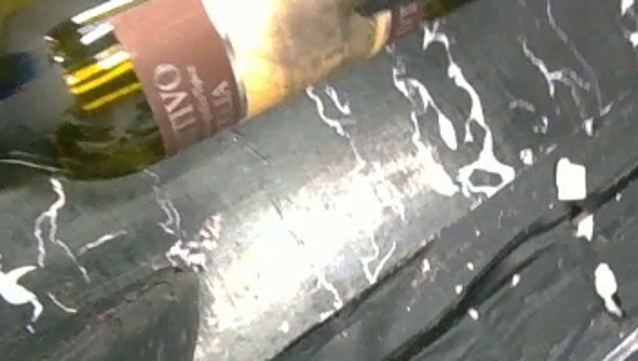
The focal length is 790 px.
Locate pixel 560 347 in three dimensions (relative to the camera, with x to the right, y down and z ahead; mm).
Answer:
(115, 79, 359)

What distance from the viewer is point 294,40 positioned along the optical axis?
0.812ft

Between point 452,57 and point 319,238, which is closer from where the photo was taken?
point 319,238

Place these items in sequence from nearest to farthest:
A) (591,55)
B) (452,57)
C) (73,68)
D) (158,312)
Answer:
(158,312) → (73,68) → (452,57) → (591,55)

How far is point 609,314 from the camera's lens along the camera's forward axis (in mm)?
369

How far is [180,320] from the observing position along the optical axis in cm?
14.7

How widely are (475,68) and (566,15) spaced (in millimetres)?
59

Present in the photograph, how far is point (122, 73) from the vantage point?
0.229 meters

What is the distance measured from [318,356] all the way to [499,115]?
0.133m

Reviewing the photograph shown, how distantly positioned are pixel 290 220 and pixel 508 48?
0.129m

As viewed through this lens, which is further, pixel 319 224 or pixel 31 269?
pixel 319 224

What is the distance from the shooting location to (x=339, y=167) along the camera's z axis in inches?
12.79

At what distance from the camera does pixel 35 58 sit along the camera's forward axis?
225 mm

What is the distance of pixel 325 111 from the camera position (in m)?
0.323

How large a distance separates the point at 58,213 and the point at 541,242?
20.9 cm

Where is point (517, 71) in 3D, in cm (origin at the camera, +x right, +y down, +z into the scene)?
(9.2, -5.0, 35.4)

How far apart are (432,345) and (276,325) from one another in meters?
0.073

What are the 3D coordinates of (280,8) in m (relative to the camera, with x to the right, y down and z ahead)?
(-0.011, -0.052, 0.242)

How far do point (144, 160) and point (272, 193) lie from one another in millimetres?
76

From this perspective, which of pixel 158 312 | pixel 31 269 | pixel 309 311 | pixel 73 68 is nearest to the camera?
pixel 158 312

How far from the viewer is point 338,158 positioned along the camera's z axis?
324 mm

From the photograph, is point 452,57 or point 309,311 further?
point 452,57

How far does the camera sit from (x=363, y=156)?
32.8 cm
